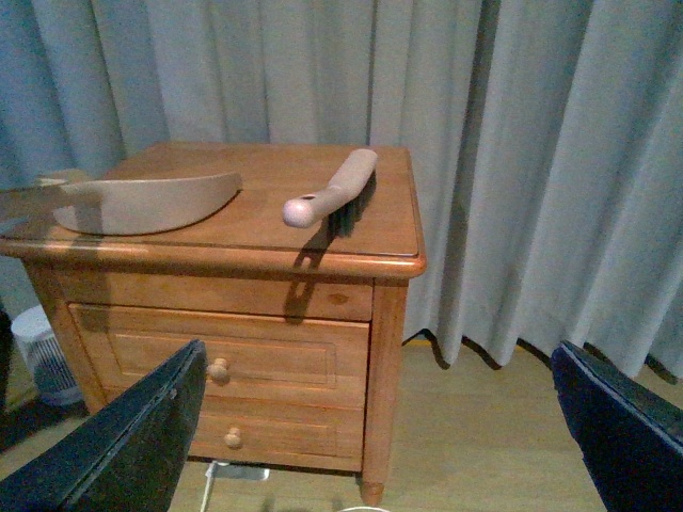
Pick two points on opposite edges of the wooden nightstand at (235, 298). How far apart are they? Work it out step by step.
Real size ≈ 43.7 cm
Endpoints: (22, 259), (401, 329)
Size in the image = √((401 − 22)² + (329 − 259)²) = 385 px
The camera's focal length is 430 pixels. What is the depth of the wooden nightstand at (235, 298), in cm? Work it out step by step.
Depth = focal length × real size / size in the image = 430 × 43.7 / 385 = 48.8 cm
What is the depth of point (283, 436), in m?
0.630
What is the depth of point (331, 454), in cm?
64.8
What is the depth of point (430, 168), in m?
0.816
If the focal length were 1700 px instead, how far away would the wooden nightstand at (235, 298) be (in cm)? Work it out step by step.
Depth = focal length × real size / size in the image = 1700 × 43.7 / 385 = 193.0 cm
